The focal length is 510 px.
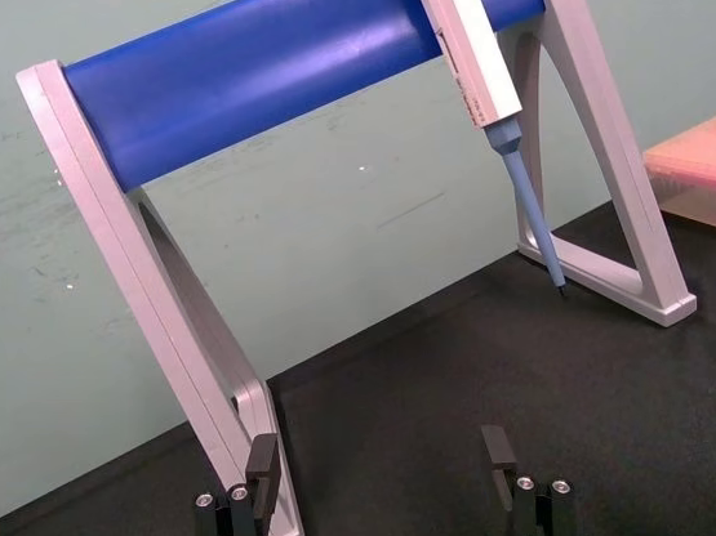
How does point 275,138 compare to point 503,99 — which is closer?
point 503,99

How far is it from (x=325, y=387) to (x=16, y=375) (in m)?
0.519

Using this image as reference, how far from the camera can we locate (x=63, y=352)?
68.5 cm

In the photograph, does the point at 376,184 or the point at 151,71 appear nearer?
the point at 151,71

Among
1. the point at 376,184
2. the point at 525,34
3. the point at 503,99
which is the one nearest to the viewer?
the point at 503,99

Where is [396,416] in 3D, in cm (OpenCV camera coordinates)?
(2.6, 10.1, 34.8)

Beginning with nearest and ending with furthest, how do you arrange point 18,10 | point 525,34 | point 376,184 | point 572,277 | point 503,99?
1. point 503,99
2. point 525,34
3. point 572,277
4. point 18,10
5. point 376,184

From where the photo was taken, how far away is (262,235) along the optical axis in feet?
2.268

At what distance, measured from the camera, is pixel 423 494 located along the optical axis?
11.37 inches

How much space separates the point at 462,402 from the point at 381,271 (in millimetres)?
425

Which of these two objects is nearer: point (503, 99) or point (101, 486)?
point (503, 99)

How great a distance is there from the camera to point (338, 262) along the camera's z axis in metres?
0.733

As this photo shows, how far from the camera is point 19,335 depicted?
0.661 metres

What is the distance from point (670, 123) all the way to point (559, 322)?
0.609m

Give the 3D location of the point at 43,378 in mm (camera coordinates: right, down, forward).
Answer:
(-426, 149, 694)

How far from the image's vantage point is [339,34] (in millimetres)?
268

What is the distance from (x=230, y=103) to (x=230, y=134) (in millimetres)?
16

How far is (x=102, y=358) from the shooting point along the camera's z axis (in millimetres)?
699

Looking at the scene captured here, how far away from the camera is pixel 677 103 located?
0.782 m

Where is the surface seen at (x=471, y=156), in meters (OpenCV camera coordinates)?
(0.159, -0.157, 0.714)

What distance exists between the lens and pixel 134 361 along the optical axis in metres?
0.707

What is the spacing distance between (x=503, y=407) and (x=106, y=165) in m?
0.266

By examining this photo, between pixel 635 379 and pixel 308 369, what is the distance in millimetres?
241
